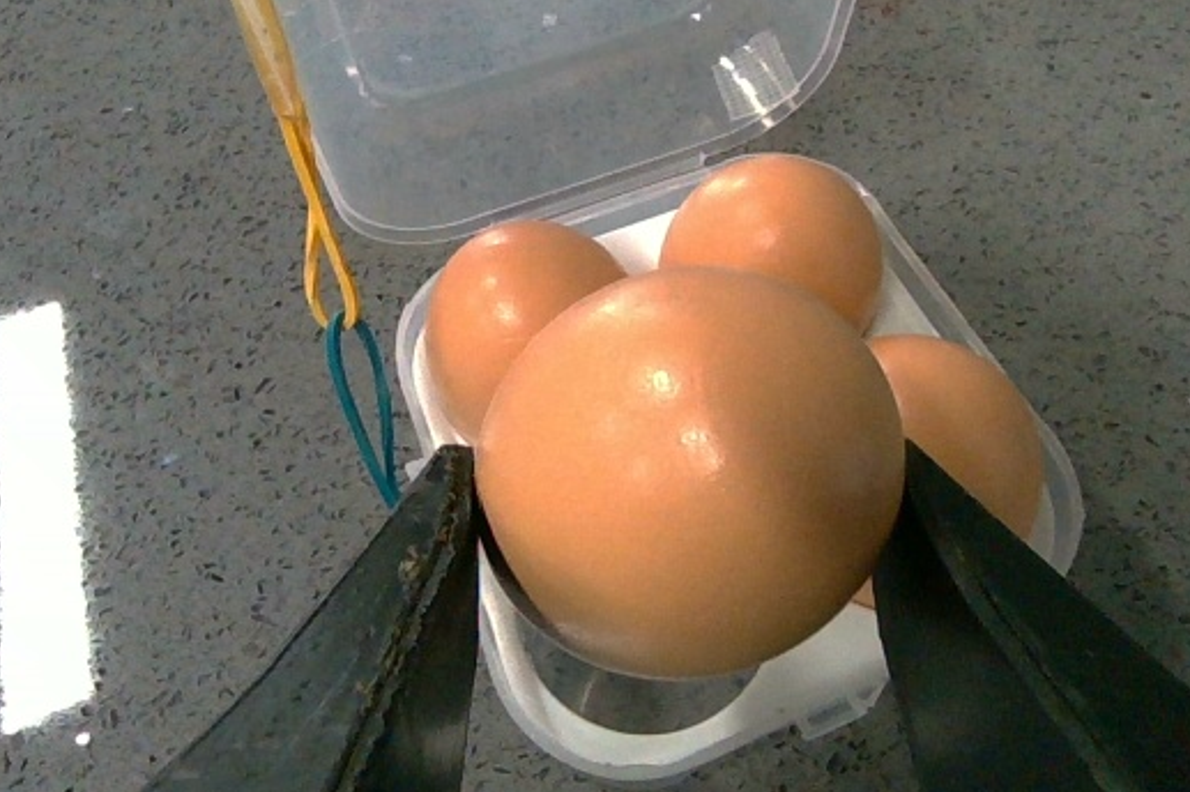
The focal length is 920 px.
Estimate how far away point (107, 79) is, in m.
0.283
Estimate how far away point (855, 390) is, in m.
0.085
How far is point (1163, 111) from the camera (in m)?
0.251
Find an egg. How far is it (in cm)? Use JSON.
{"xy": [693, 450], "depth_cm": 7.9}
